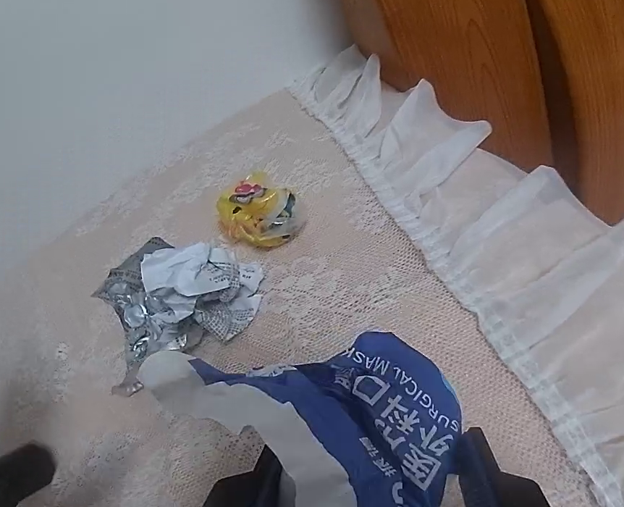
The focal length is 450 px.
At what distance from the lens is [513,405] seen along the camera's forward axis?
16.7cm

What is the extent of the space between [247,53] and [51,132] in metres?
0.206

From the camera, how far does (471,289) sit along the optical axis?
210 mm

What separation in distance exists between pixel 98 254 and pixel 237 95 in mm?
201

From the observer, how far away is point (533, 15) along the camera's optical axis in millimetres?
323

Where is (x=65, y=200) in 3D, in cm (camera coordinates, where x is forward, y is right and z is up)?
(42.3, -26.2, 6.5)

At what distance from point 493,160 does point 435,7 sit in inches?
5.69

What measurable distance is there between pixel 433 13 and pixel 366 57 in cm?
8.9

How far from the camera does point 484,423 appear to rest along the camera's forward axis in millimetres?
167

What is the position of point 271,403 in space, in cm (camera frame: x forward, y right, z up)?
(9.9, -1.0, -3.4)

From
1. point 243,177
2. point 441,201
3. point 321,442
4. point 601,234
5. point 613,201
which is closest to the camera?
point 321,442

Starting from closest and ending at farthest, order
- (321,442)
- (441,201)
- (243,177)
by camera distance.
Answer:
1. (321,442)
2. (441,201)
3. (243,177)

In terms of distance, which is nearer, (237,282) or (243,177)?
(237,282)

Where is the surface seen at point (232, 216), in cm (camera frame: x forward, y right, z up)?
(28.4, -5.1, 2.4)

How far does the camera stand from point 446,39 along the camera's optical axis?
0.325m

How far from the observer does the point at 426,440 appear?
104 millimetres

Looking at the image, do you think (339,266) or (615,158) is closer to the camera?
(339,266)

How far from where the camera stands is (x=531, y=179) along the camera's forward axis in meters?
0.232

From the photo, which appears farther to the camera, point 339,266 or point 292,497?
point 339,266

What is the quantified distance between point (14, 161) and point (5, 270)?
135 mm

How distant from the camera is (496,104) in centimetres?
36.7

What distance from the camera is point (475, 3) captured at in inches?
12.33

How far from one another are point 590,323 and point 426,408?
0.113 m
